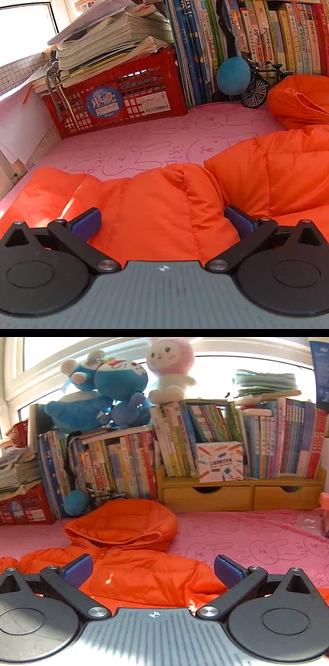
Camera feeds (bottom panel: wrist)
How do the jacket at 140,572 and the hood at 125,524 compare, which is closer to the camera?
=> the jacket
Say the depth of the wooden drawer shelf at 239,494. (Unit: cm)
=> about 45.6 centimetres
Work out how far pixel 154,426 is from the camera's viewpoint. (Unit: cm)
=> about 48.9 centimetres
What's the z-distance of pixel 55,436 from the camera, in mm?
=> about 458 millimetres
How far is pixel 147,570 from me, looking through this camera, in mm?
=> about 274 millimetres
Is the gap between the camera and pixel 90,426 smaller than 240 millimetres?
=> no
